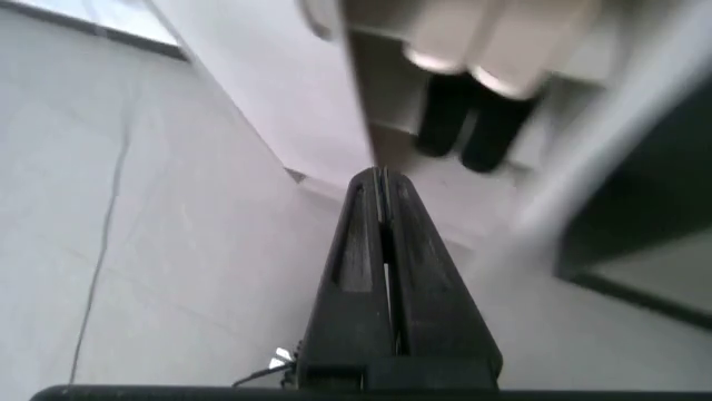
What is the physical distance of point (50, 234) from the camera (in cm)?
123.0

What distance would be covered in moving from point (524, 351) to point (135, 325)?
1097 millimetres

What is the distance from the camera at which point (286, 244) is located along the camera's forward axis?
1.046m

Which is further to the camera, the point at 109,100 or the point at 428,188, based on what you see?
the point at 109,100

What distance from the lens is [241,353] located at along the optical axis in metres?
1.014

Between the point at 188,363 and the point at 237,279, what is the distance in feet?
0.910

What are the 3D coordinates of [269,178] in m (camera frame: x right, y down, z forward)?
(-0.248, -0.061, 1.086)

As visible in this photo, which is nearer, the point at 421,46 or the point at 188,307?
the point at 421,46

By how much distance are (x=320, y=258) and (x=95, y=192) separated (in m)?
0.840

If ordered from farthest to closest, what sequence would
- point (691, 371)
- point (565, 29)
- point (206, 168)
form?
point (206, 168), point (691, 371), point (565, 29)

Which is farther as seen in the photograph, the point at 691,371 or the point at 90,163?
the point at 90,163

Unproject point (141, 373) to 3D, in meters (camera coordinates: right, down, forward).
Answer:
(-0.618, 0.511, 1.055)

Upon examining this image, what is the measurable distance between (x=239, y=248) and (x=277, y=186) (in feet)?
0.706

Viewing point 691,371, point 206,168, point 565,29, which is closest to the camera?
point 565,29

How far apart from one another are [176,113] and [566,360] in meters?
1.350

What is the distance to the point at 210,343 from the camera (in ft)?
3.399

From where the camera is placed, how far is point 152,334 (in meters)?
1.076

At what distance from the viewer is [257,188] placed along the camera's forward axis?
1.088 meters

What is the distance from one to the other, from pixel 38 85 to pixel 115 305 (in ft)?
3.124

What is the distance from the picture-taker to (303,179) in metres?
1.077

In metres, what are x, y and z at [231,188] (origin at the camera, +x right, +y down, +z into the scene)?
(-0.369, -0.032, 1.107)

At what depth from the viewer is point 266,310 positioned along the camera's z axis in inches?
40.13

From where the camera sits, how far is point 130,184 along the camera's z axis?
3.944 ft
